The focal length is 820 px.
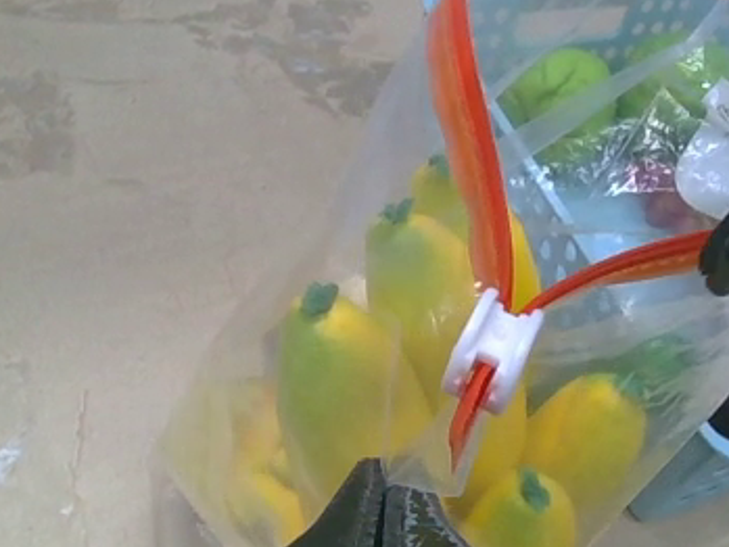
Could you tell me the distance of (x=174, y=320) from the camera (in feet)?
1.246

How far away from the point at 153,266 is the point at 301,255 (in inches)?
2.80

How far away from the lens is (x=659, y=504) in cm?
32.9

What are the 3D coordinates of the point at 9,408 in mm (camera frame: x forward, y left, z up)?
(341, 145, -56)

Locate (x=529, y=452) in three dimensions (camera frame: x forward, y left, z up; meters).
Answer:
(0.187, -0.039, -0.042)

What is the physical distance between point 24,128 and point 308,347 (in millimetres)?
342

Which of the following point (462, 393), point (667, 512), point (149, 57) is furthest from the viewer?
point (149, 57)

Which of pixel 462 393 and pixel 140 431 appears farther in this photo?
pixel 140 431

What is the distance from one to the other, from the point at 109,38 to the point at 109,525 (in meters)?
0.306

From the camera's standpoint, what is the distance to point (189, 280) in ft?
1.297

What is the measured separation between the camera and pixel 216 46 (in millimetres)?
514

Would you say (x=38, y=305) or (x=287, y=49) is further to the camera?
(x=287, y=49)

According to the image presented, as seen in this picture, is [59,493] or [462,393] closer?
[462,393]

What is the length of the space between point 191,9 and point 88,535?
347 millimetres

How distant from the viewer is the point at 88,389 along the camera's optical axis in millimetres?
351

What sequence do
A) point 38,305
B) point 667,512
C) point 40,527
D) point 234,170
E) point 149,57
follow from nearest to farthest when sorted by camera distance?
point 40,527 → point 667,512 → point 38,305 → point 234,170 → point 149,57

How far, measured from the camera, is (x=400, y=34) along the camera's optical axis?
55.2 cm

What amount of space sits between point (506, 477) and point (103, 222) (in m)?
0.290

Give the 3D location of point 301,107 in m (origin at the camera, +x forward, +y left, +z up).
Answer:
(0.489, 0.036, 0.096)

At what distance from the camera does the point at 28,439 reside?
333mm

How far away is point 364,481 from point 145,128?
1.210 feet

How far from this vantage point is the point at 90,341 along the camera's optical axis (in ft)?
1.204

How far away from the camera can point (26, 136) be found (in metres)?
0.442
